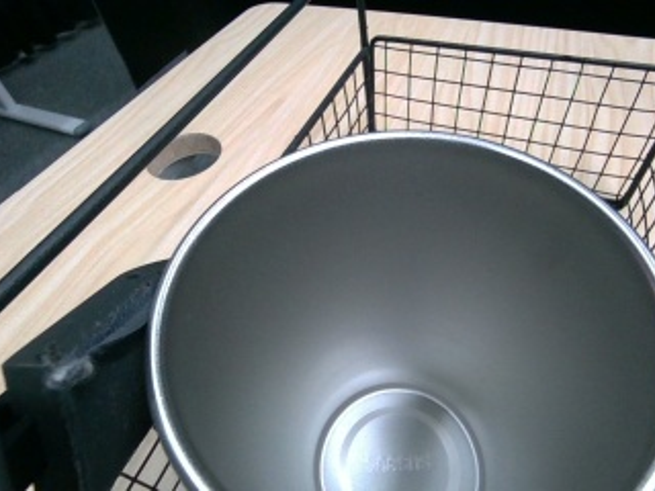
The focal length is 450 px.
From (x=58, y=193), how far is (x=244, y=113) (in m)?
0.134

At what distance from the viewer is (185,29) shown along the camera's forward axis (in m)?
1.352

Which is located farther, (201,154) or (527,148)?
(201,154)

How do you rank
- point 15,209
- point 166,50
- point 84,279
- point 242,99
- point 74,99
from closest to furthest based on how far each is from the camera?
point 84,279 → point 15,209 → point 242,99 → point 166,50 → point 74,99

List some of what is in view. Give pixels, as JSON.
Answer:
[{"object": "basket", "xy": [584, 123]}, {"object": "cup", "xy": [418, 316]}]

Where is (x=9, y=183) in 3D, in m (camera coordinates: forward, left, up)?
(1.435, 0.975, 0.192)

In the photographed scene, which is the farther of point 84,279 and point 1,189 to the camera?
point 1,189

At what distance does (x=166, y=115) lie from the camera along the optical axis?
349 mm

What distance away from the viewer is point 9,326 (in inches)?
8.94

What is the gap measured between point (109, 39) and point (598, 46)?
88.17 inches

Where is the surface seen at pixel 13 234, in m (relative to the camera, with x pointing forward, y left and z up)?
(0.272, 0.183, 0.007)

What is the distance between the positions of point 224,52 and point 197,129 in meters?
0.123

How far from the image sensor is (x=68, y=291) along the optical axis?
240 mm

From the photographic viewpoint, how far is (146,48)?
1.358 metres

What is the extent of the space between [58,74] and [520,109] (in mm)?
2100

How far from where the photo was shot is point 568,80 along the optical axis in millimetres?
318

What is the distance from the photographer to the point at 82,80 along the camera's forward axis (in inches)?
72.14

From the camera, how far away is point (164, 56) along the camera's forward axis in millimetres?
1394
